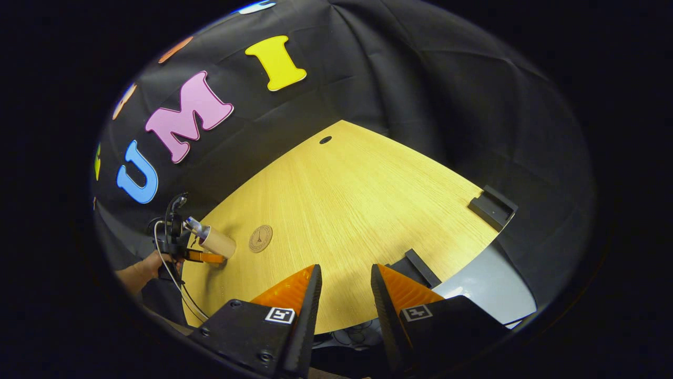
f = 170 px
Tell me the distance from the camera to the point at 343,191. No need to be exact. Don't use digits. Thirty-eight centimetres.
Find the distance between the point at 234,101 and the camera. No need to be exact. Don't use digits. Forty-eight centimetres.
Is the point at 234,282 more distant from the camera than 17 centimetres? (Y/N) Y.
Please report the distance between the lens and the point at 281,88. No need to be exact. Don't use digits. Fifty-four centimetres.
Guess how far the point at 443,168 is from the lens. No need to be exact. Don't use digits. Twenty-nine centimetres.
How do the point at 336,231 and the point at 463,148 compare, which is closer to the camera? The point at 336,231.
